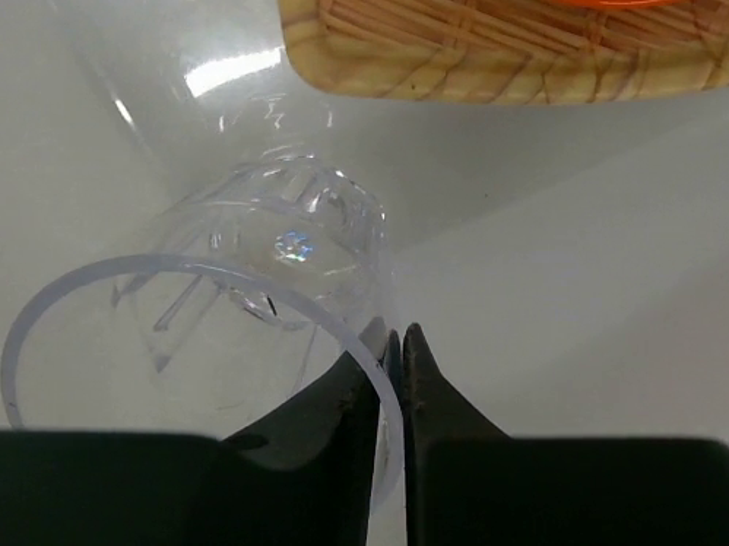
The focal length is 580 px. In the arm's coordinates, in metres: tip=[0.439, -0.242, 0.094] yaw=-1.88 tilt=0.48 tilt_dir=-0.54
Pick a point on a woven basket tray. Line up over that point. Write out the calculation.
Woven basket tray: at (390, 15)
Going straight down, the gripper lands at: (377, 231)
Offset right in the image ≈ 0.004 m
Offset up in the image ≈ 0.076 m
Image right, in the arm's axes = (cos(yaw), sin(yaw)) = (cos(-1.88), sin(-1.88)) = (-0.304, -0.953)
Image up, in the arm's axes = (-sin(yaw), cos(yaw)) = (0.953, -0.304)
Move = offset right * image right + offset up * image up = 0.004 * (-0.304, -0.953) + 0.076 * (0.953, -0.304) = (0.071, -0.027) m
New position = tip + move = (0.439, -0.242) + (0.071, -0.027) = (0.510, -0.269) m
Distance to move = sqrt(0.071^2 + (-0.027)^2) = 0.076 m
Lined up already (within 0.02 m)? 0.076 >= 0.02, so no
